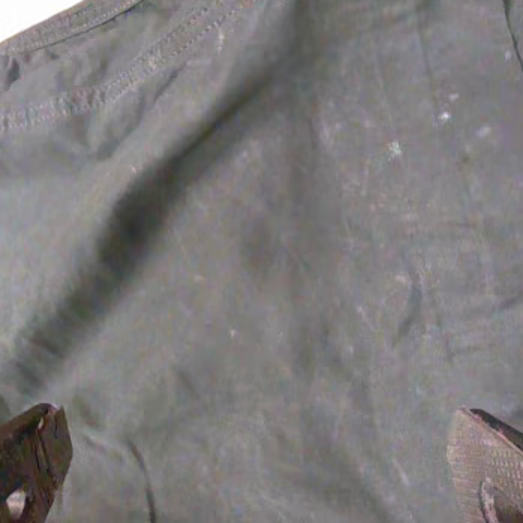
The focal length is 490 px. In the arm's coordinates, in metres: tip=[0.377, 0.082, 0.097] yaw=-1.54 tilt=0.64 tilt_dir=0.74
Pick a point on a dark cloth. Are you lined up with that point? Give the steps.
Dark cloth: pixel (239, 224)
Going straight down, the gripper lands at: (381, 350)
Gap right in the picture ≈ -0.065 m
Gap up in the picture ≈ 0.053 m
Picture right, in the arm's axes = (cos(yaw), sin(yaw)) = (cos(-1.54), sin(-1.54)) = (0.031, -1.000)
Picture up, in the arm's axes = (-sin(yaw), cos(yaw)) = (1.000, 0.031)
Move = gap right · picture right + gap up · picture up = -0.065 · (0.031, -1.000) + 0.053 · (1.000, 0.031) = (0.051, 0.067) m
Goal = tip + move = (0.377, 0.082) + (0.051, 0.067) = (0.428, 0.149) m
Distance to move = √(0.051² + 0.067²) = 0.084 m
Lined up (within 0.02 m)? 0.084 ≥ 0.02, so no
